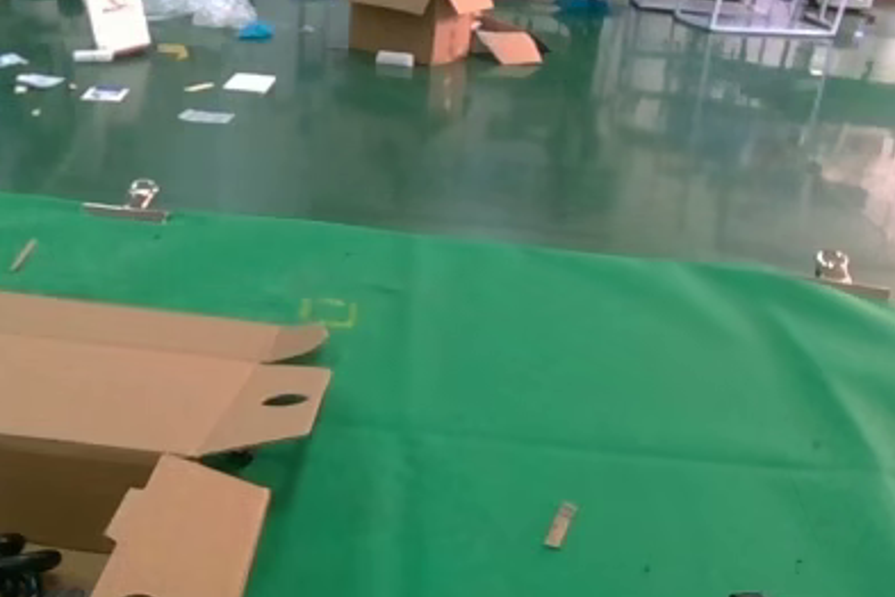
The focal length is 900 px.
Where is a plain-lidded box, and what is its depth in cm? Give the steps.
Pixel: (422, 19)
Edges: (352, 13), (472, 23)
Apparent size = sqrt((472 - 352)^2 + (23 - 13)^2) = 120 px
Actual size ≈ 59.0 cm
Depth = focal length * actual size / apparent size = 900 * 59.0 / 120 = 442.5 cm
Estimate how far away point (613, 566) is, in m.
0.426
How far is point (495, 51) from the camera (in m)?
4.425
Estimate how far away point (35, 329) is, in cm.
58.5
